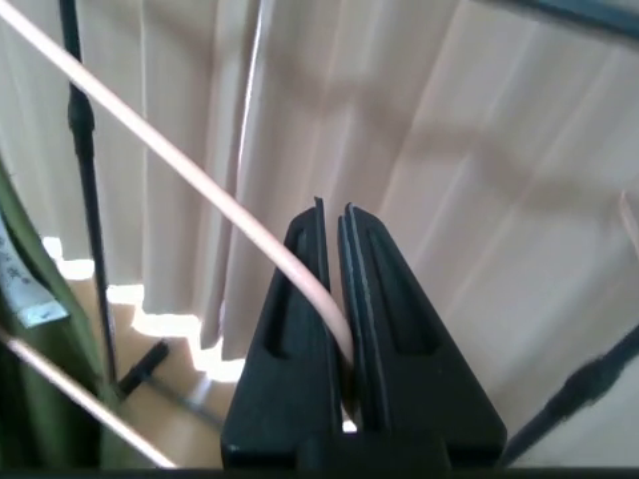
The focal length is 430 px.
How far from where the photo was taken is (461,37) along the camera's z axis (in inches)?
21.83

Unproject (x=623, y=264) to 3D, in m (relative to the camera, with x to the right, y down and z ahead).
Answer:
(0.467, 0.038, 0.683)

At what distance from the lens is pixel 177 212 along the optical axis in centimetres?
90.6

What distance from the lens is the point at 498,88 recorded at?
1.905 feet

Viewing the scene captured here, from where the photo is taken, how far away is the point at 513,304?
0.797m

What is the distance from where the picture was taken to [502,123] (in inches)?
23.85

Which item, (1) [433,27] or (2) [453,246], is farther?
(2) [453,246]

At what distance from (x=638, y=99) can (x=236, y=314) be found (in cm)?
88.1

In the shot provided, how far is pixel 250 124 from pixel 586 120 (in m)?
0.484

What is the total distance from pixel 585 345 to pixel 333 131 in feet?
1.981

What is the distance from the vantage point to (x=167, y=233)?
96.4 cm

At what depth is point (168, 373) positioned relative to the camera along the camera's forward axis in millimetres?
1106

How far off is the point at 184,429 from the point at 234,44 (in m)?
0.855

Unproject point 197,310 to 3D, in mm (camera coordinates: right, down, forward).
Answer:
(-319, 186, 1126)

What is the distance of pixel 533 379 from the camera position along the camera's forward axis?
2.975 ft

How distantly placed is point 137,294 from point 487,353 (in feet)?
3.002

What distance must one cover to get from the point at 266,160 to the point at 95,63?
1.224 ft

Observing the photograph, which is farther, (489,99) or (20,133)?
(20,133)

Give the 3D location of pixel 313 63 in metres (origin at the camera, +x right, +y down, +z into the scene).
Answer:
(-0.009, -0.257, 0.633)

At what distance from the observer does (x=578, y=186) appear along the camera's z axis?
62.6 centimetres
